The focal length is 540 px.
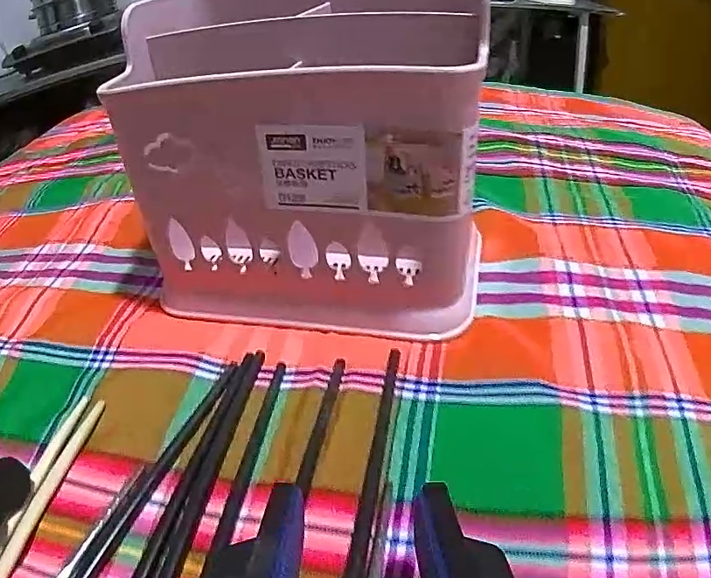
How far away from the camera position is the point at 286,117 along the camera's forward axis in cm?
17.6

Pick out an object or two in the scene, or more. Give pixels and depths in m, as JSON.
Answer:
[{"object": "pink utensil basket", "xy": [306, 199], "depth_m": 0.197}]

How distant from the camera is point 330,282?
219mm

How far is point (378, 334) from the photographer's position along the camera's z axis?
22.1 cm

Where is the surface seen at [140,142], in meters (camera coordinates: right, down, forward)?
(-0.084, -0.060, 0.197)

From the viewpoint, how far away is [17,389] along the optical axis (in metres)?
0.208

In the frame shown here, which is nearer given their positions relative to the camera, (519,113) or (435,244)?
(435,244)

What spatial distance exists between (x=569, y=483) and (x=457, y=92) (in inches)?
5.08

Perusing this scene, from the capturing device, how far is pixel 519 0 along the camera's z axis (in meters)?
1.178

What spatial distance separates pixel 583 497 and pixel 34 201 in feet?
1.344

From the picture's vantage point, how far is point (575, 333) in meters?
0.211

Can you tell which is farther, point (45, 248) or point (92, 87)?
point (92, 87)

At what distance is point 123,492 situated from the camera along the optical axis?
0.539 feet

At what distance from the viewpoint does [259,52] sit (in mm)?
208

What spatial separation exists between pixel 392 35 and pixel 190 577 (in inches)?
7.98

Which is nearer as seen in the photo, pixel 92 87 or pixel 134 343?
pixel 134 343

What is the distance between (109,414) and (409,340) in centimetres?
12.5

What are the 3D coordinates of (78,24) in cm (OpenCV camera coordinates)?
(-70.2, -71.0, 114.2)
